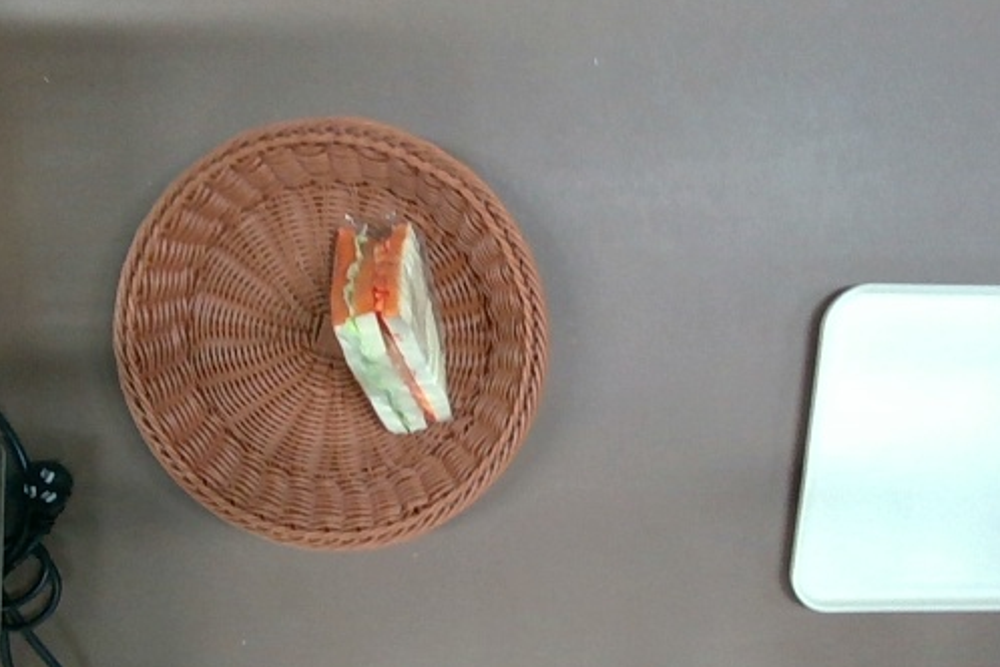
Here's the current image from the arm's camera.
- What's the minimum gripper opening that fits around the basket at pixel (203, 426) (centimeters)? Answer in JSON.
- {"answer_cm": 28.9}
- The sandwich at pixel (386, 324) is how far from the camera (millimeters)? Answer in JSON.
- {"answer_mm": 455}
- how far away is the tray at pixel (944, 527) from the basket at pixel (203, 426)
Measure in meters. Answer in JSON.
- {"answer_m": 0.588}
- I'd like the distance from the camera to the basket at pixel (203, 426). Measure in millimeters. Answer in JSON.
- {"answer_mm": 559}
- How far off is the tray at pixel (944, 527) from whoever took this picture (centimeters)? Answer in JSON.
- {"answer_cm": 62.8}
